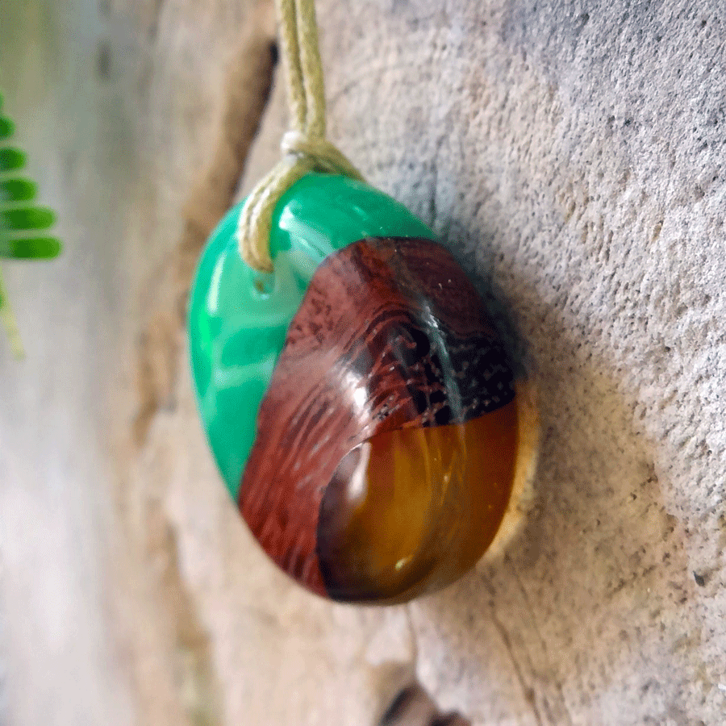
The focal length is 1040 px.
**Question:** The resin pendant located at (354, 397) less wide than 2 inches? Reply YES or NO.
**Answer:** YES.

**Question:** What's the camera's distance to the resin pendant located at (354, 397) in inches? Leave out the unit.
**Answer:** 3.5

